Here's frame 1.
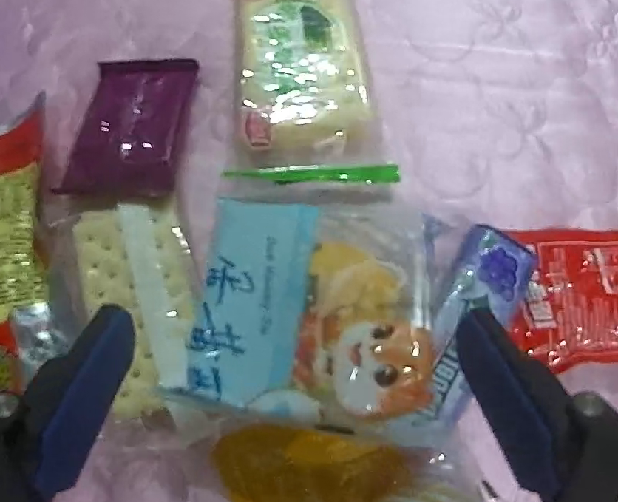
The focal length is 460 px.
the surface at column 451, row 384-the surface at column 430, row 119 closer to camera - The surface at column 451, row 384.
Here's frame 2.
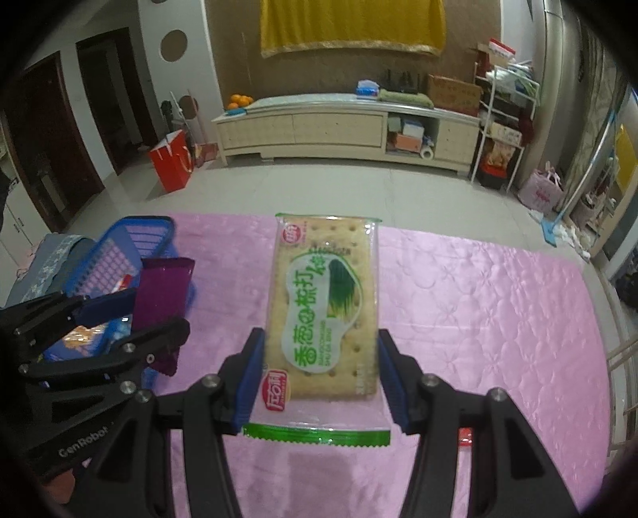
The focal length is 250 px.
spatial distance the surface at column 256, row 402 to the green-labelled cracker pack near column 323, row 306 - 2.2 inches.
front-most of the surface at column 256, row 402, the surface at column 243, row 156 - The surface at column 256, row 402.
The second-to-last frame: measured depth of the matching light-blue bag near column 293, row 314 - 4.8 inches.
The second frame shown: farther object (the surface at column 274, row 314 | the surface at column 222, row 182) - The surface at column 222, row 182.
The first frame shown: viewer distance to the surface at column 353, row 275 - 5.1 inches.
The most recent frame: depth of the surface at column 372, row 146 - 52.5 inches.
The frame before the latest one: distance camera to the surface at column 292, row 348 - 4.6 inches.
